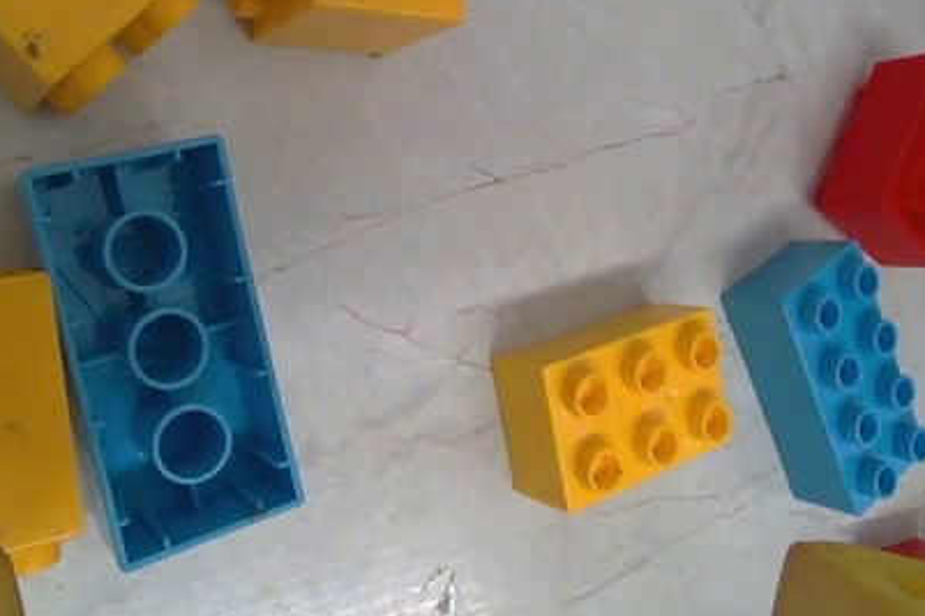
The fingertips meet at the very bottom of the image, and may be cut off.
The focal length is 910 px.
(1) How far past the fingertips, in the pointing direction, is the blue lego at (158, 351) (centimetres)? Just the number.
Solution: 6.0
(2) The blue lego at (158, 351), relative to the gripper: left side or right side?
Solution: left
